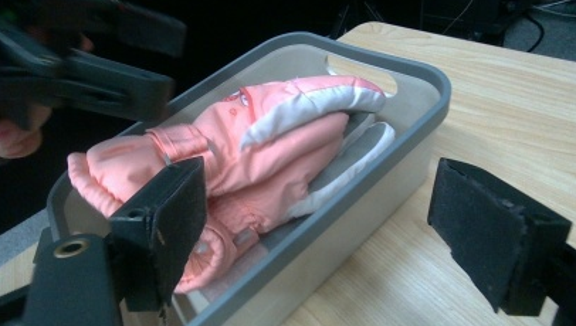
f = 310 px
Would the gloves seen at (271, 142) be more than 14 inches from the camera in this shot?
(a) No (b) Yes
(a)
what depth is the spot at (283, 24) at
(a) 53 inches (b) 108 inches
(a)
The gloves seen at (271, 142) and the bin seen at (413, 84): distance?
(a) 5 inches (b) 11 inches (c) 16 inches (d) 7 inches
(a)
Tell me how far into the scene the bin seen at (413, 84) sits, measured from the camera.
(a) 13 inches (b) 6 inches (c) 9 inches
(c)
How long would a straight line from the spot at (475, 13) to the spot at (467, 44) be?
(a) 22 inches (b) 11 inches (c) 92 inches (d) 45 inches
(d)
